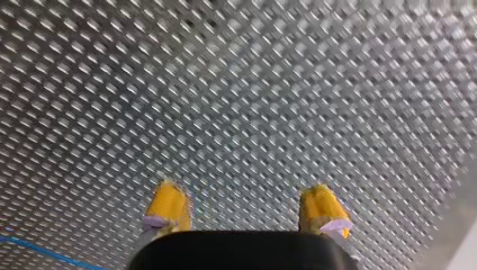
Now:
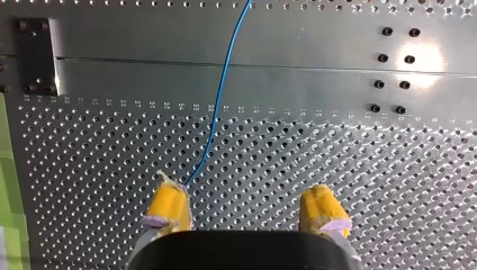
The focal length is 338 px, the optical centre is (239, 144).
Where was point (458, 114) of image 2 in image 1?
out of view
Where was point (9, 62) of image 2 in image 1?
out of view
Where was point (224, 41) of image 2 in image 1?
out of view
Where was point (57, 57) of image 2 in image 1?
out of view
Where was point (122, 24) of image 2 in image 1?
out of view
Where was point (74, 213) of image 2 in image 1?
out of view
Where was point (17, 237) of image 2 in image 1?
out of view
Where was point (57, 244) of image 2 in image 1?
out of view
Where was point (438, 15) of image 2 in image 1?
out of view
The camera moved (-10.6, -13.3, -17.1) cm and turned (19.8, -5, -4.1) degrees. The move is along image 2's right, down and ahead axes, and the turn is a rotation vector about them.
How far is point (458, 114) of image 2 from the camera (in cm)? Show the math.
In image 1: out of view, so can't triangulate
Depth ~ 41.1 cm
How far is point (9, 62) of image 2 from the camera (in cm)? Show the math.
In image 1: out of view, so can't triangulate
Depth ~ 45.7 cm
